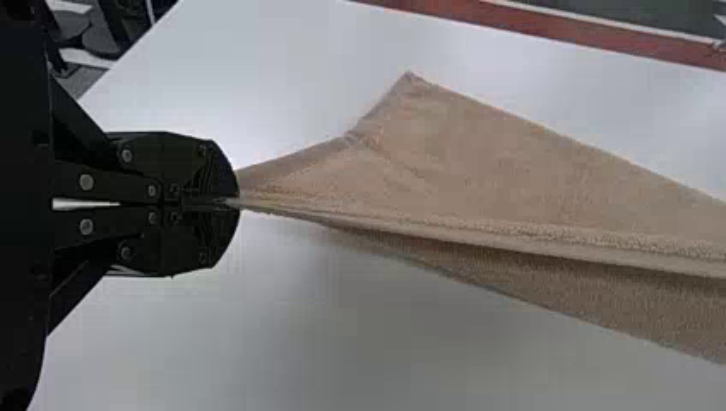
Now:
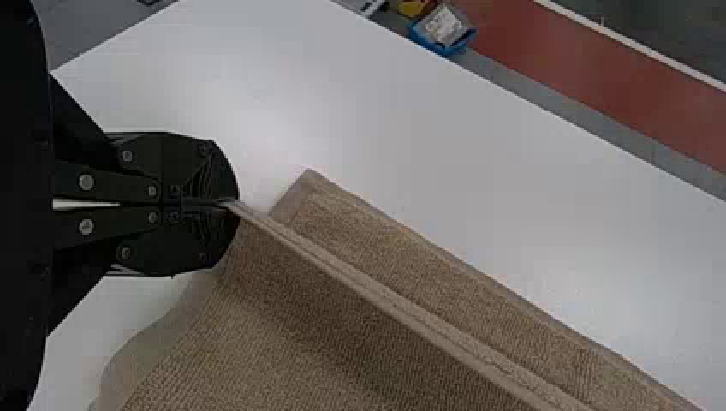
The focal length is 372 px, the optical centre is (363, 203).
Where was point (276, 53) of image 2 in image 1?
[261, 24]
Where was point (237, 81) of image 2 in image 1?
[246, 42]
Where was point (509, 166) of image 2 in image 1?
[426, 52]
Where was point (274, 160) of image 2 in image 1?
[289, 73]
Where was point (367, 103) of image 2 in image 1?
[329, 38]
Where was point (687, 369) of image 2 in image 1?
[552, 118]
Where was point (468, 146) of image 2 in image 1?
[398, 47]
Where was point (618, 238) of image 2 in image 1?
[501, 72]
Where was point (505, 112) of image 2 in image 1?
[414, 26]
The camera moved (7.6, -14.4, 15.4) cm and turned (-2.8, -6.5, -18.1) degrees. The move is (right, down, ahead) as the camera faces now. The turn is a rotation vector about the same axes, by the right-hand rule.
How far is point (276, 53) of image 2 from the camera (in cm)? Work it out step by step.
Match in image 1: (261, 24)
Lens distortion: small
Corrected for the turn = (261, 24) rotated by (2.8, 6.5, 18.1) degrees = (366, -12)
Parallax in x = 366 − 276 = 90 px
Pixels from centre = 366 − 363 = 3 px
Depth = (focal length × move right − pixels from centre × move ahead) / parallax = (372 × 7.6 − 3 × 15.4) / 90 = (2827.2 − 46.2) / 90 = 2781 / 90 = 30.9 cm
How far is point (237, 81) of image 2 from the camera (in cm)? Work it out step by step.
Match in image 1: (246, 42)
Lens distortion: small
Corrected for the turn = (246, 42) rotated by (2.8, 6.5, 18.1) degrees = (346, 2)
Parallax in x = 346 − 237 = 109 px
Pixels from centre = 346 − 363 = -17 px
Depth = (focal length × move right − pixels from centre × move ahead) / parallax = (372 × 7.6 − (-17) × 15.4) / 109 = (2827.2 − (-261.8)) / 109 = 3089 / 109 = 28.3 cm
